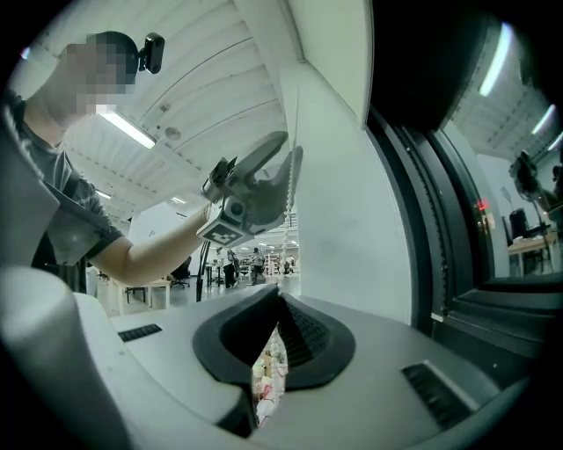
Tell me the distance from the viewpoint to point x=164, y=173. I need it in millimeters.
Point x=164, y=173 sits about 2037 millimeters away.
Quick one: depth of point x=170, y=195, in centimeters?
Maybe 239.6 centimeters.
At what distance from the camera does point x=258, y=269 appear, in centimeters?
It's about 433.2 centimeters away.
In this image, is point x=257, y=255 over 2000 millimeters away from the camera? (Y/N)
Y
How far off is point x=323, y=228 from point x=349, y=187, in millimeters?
Straight line: 118 millimeters.
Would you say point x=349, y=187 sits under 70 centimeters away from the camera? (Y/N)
Y
